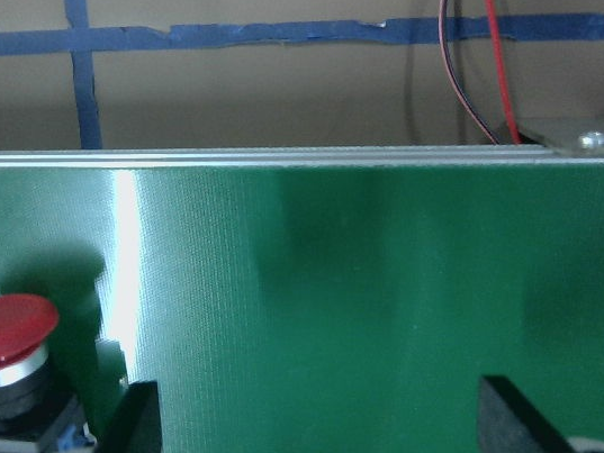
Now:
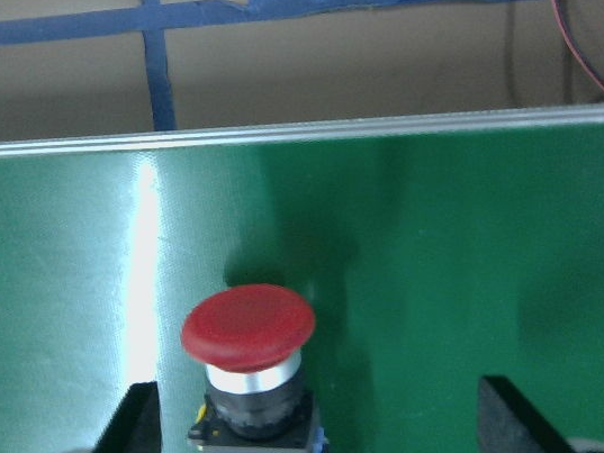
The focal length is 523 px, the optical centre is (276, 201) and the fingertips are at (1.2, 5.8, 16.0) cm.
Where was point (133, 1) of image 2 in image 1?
[63, 24]
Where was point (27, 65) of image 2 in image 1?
out of view
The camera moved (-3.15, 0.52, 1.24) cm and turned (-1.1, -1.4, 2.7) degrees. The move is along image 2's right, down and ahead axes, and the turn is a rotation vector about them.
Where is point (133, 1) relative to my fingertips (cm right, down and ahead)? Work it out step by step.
Match in image 1: (63, 24)
Lens distortion: small
Corrected for the turn = (63, 24) rotated by (1.1, 1.4, -2.7) degrees = (68, 24)
Shift in x = 68 - 133 = -65 px
Pixels from centre = 68 - 276 = -208 px
Depth = (focal length * move right - pixels from centre * move ahead) / shift = (523 * (-3.15) - (-208) * 1.24) / (-65) = (-1647.45 - (-257.92)) / (-65) = -1389.53 / (-65) = 21.4 cm
Right of the camera = (x - centre x) * depth / focal length = (133 - 276) * 21.4 / 523 = -5.9 cm
Down from the camera = (y - centre y) * depth / focal length = (1 - 201) * 21.4 / 523 = -8.2 cm
From the fingertips = (right, down, depth) - fingertips = (-5.9, -8.2, 21.4) - (1.2, 5.8, 16.0) = (-7.1, -14.0, 5.4) cm
Would closing now pinch that exact spot? no
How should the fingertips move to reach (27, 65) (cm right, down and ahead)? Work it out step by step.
Match in image 1: out of view, so can't triangulate
Depth by eye ≈ 23.1 cm
Right of the camera = (x - centre x) * depth / focal length = (27 - 276) * 23.1 / 523 = -11.0 cm
Down from the camera = (y - centre y) * depth / focal length = (65 - 201) * 23.1 / 523 = -6.0 cm
From the fingertips = (right, down, depth) - fingertips = (-11.0, -6.0, 23.1) - (1.2, 5.8, 16.0) = (-12.2, -11.8, 7.1) cm
Would closing now pinch that exact spot? no
